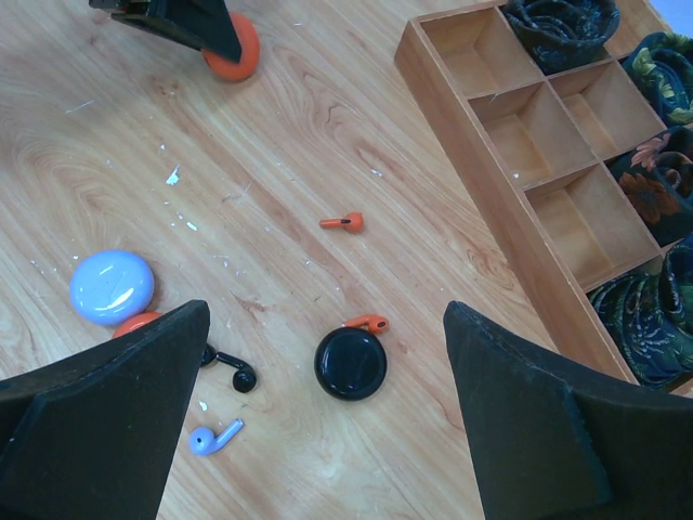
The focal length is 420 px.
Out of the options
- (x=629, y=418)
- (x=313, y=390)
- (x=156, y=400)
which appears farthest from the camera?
(x=313, y=390)

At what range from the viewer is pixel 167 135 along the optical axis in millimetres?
327

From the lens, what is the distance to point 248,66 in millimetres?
347

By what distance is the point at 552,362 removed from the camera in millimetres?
92

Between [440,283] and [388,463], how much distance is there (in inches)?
5.30

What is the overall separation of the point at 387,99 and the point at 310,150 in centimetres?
9.1

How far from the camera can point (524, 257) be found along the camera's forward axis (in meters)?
0.325

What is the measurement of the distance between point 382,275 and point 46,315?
0.755ft

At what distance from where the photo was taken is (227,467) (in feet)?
0.857

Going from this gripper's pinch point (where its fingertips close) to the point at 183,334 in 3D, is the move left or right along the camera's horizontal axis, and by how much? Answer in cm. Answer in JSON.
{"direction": "left", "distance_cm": 4.2}

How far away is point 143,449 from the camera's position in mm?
102

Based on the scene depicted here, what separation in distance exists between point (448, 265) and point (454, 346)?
0.664ft

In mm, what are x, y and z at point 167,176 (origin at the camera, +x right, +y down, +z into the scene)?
(-133, -61, 317)

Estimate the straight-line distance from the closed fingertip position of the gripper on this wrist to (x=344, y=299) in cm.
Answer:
16.2

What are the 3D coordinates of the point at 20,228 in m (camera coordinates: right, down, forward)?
(-0.221, -0.020, 0.285)

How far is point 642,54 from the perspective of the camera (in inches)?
14.16

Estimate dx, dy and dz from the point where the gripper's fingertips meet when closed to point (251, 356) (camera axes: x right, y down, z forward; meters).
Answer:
(-0.056, 0.048, 0.136)

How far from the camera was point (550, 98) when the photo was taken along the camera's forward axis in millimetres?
354

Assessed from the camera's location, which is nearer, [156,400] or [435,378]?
[156,400]

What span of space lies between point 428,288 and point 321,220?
98mm

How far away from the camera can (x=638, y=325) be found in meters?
0.283

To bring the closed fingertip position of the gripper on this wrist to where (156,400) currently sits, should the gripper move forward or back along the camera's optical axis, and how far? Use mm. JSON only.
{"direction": "back", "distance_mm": 40}

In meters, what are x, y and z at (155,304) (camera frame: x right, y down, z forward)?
(-0.128, 0.032, 0.285)

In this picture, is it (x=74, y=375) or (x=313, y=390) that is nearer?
(x=74, y=375)

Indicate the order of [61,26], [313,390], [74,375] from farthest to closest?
[61,26] → [313,390] → [74,375]

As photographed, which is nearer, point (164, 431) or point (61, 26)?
point (164, 431)

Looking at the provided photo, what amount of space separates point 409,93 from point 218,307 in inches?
9.98
